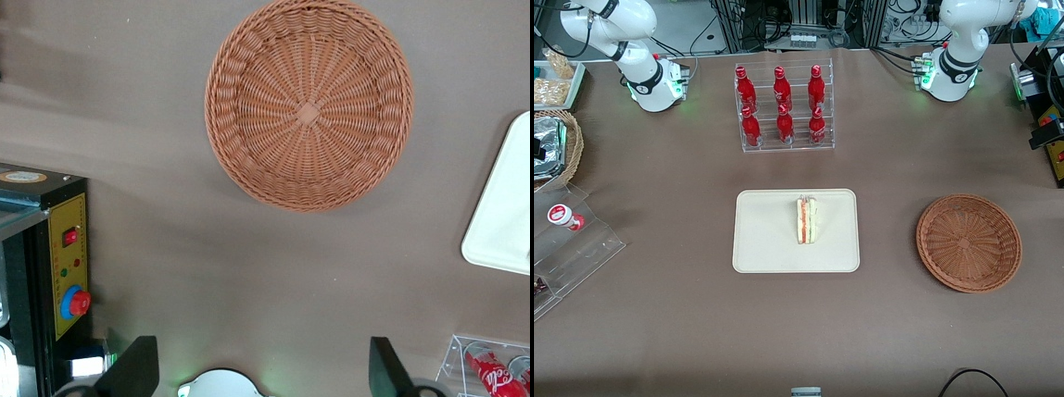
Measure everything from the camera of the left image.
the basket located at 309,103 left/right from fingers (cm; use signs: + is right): +3.9
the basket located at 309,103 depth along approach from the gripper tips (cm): 40.9
